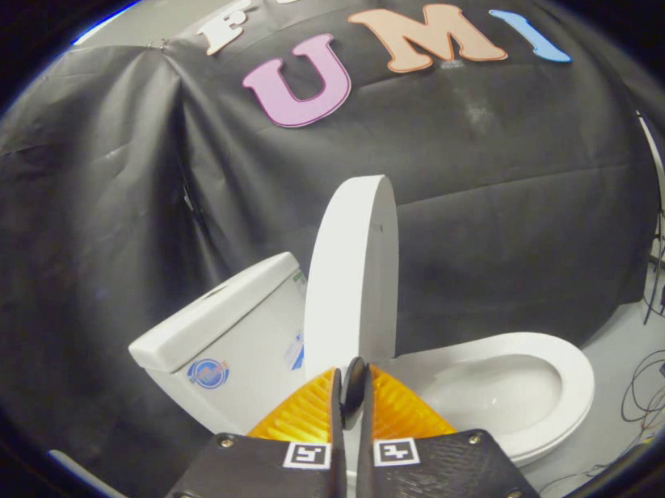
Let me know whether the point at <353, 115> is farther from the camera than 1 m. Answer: nope
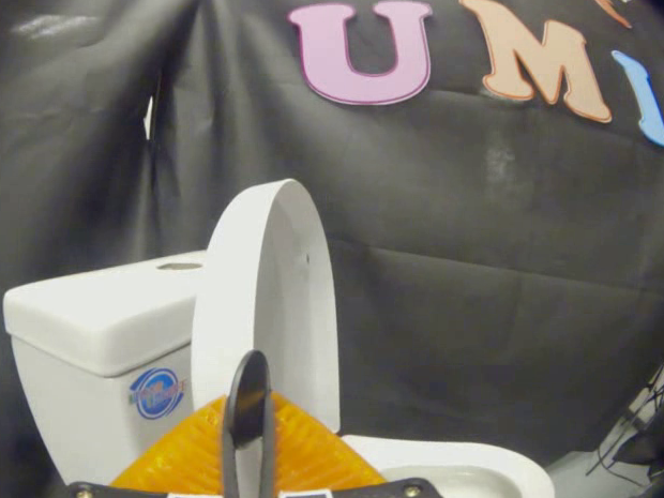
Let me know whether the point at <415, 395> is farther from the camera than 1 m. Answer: nope
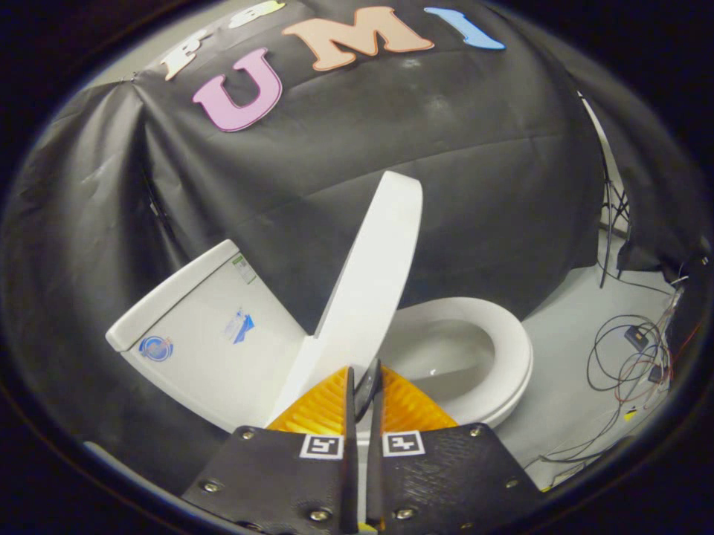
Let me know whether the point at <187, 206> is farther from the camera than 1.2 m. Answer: nope
